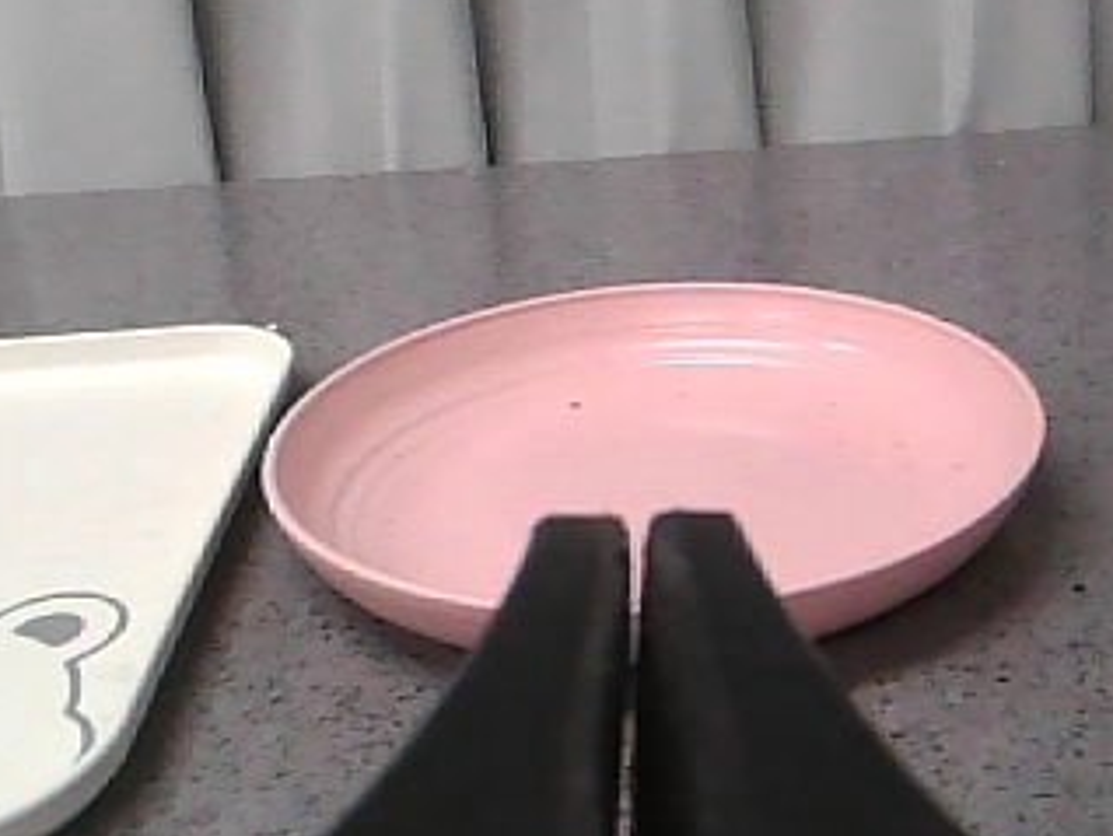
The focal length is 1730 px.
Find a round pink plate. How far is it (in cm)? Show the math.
Position in the image: (869, 438)
Endpoints: (263, 472), (1040, 449)
Size in the image = √((1040 - 263)² + (472 - 449)²) = 777 px
Physical size ≈ 19.4 cm
Distance from the camera = focal length · physical size / size in the image = 1730 · 19.4 / 777 = 43.2 cm
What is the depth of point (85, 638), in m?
0.41
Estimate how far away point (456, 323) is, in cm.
53.1
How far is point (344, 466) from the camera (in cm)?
47.1
